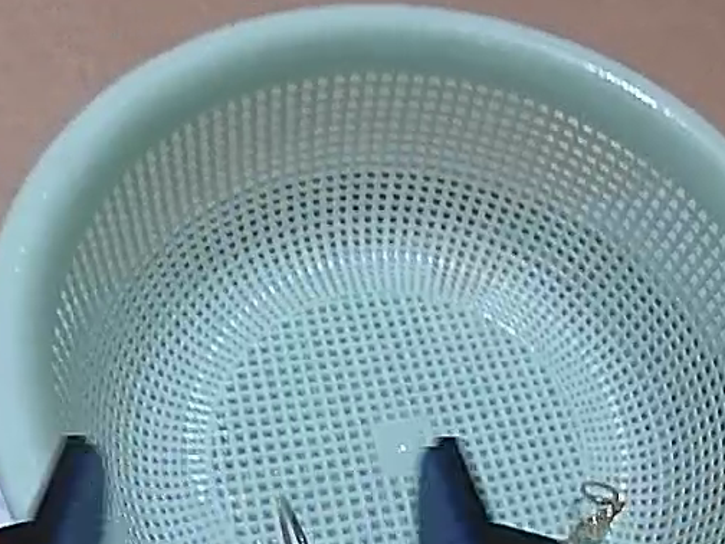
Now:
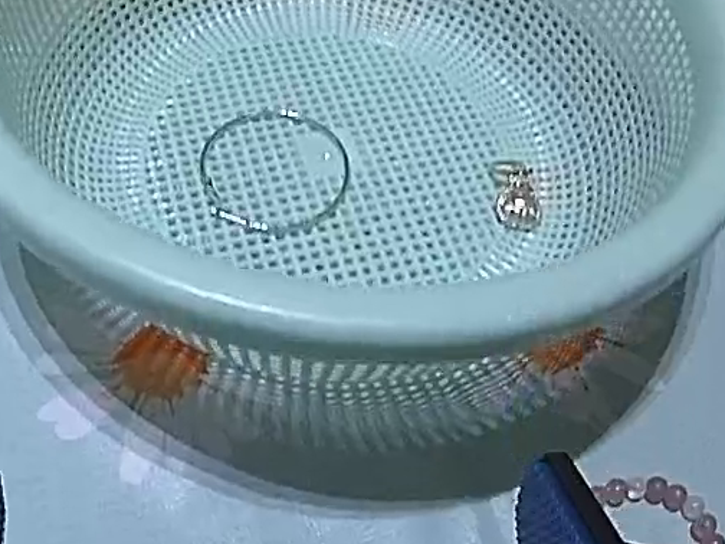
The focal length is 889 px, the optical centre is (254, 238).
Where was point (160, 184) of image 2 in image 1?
[227, 473]
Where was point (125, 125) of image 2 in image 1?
[193, 396]
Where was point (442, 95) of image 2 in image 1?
[526, 378]
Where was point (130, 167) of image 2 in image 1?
[195, 448]
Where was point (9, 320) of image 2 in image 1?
out of view
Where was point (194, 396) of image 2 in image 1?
out of view
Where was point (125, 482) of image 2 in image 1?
out of view
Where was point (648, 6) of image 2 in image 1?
out of view
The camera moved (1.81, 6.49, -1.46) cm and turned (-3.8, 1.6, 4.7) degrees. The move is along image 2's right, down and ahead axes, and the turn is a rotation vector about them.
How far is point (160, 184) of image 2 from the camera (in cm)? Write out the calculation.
In image 1: (227, 473)
Lens distortion: small
Corrected for the turn = (227, 473) rotated by (3.8, -1.6, -4.7) degrees = (219, 414)
Parallax in y = 414 - 184 = 230 px
Pixels from centre = 414 - 238 = 176 px
Depth = (focal length × move down - pixels from centre × move ahead) / parallax = (889 × 6.49 - 176 × (-1.46)) / 230 = (5769.61 - (-256.96)) / 230 = 6026.57 / 230 = 26.2 cm
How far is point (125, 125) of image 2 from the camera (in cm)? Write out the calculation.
In image 1: (193, 396)
Lens distortion: small
Corrected for the turn = (193, 396) rotated by (3.8, -1.6, -4.7) degrees = (179, 342)
Parallax in y = 342 - 125 = 217 px
Pixels from centre = 342 - 238 = 104 px
Depth = (focal length × move down - pixels from centre × move ahead) / parallax = (889 × 6.49 - 104 × (-1.46)) / 217 = (5769.61 - (-151.84)) / 217 = 5921.45 / 217 = 27.3 cm
